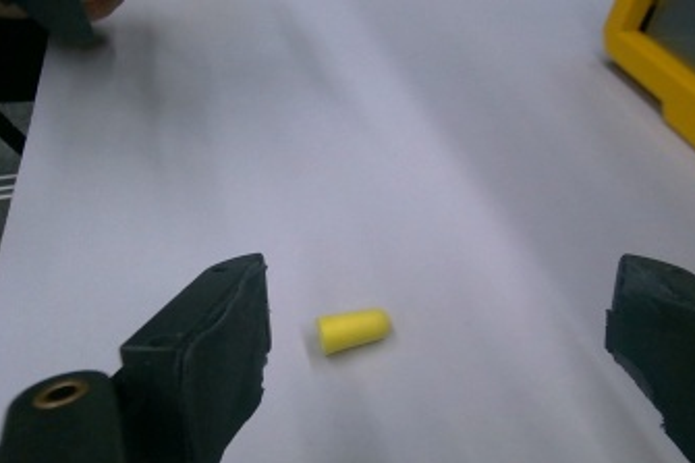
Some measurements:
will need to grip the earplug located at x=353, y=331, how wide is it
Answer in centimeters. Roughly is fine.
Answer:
1
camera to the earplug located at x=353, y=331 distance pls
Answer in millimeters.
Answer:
146
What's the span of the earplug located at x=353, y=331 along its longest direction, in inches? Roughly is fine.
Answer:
1
